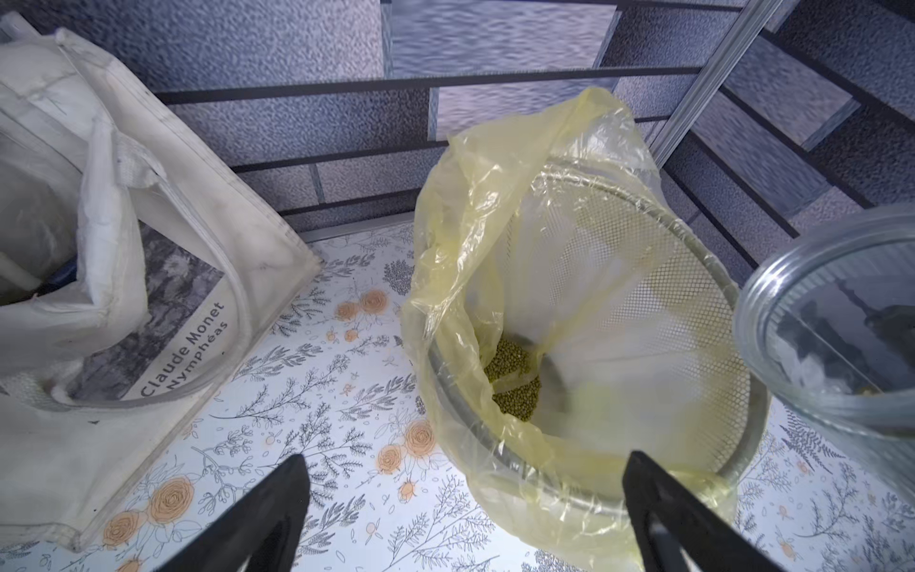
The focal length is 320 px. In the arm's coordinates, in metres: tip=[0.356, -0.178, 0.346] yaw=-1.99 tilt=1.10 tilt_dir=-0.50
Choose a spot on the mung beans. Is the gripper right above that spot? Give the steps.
Mung beans: pixel (516, 402)
Going straight down, the gripper lands at: (419, 514)
Offset right in the picture ≈ 0.117 m
Offset up in the picture ≈ 0.113 m
Picture right, in the arm's axes = (cos(yaw), sin(yaw)) = (cos(-1.99), sin(-1.99)) = (-0.407, -0.913)
Picture up, in the arm's axes = (-sin(yaw), cos(yaw)) = (0.913, -0.407)
Move = offset right * picture right + offset up * picture up = 0.117 * (-0.407, -0.913) + 0.113 * (0.913, -0.407) = (0.056, -0.153) m
Goal = tip + move = (0.356, -0.178) + (0.056, -0.153) = (0.412, -0.331) m
Distance to move = sqrt(0.056^2 + (-0.153)^2) = 0.163 m
Lined up (within 0.02 m)? 0.163 >= 0.02, so no
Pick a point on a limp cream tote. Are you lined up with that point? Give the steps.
Limp cream tote: pixel (124, 222)
Going straight down, the gripper lands at: (419, 514)
Offset right in the picture ≈ -0.255 m
Offset up in the picture ≈ 0.173 m
Picture right, in the arm's axes = (cos(yaw), sin(yaw)) = (cos(-1.99), sin(-1.99)) = (-0.407, -0.913)
Picture up, in the arm's axes = (-sin(yaw), cos(yaw)) = (0.913, -0.407)
Move = offset right * picture right + offset up * picture up = -0.255 * (-0.407, -0.913) + 0.173 * (0.913, -0.407) = (0.262, 0.162) m
Goal = tip + move = (0.356, -0.178) + (0.262, 0.162) = (0.618, -0.016) m
Distance to move = sqrt(0.262^2 + 0.162^2) = 0.308 m
Lined up (within 0.02 m)? 0.308 >= 0.02, so no
